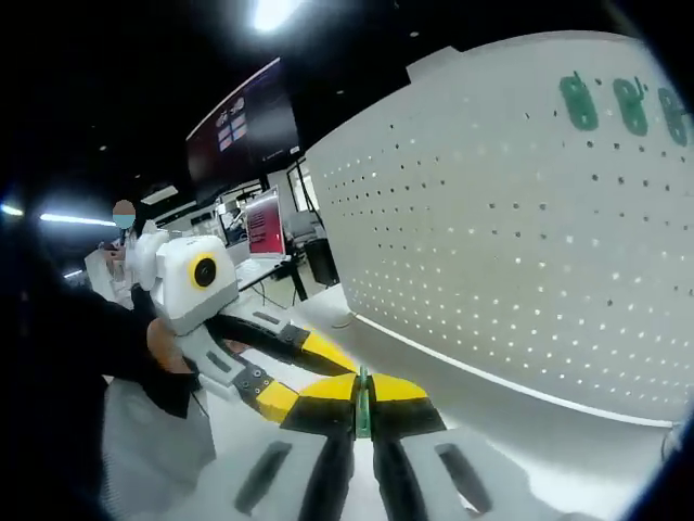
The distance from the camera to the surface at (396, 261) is 329 mm.
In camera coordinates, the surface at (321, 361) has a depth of 165 mm.
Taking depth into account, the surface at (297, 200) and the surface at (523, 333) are 5943 mm apart.
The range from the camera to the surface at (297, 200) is 5584 mm.
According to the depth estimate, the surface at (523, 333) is 196 mm from the camera.
